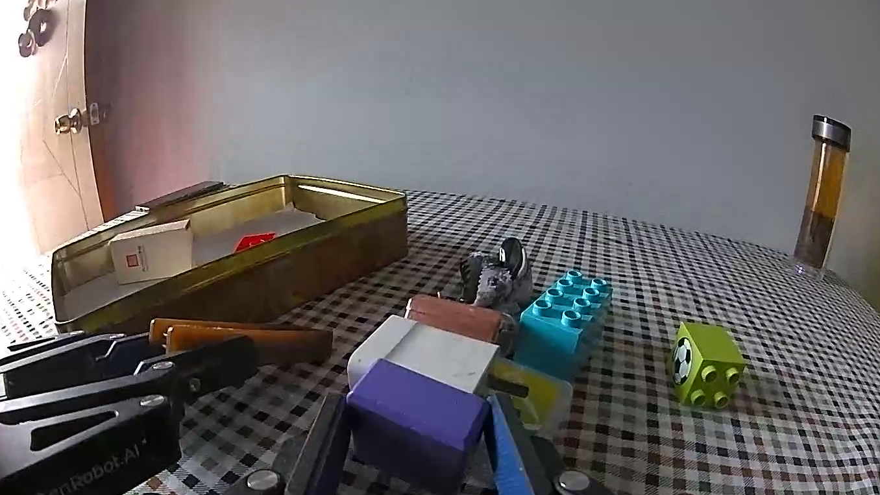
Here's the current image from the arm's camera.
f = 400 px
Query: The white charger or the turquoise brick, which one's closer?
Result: the white charger
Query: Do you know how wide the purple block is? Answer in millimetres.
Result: approximately 38 mm
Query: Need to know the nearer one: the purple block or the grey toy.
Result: the purple block
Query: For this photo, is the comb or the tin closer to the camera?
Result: the comb
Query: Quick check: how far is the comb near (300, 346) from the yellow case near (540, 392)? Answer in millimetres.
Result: approximately 114 mm
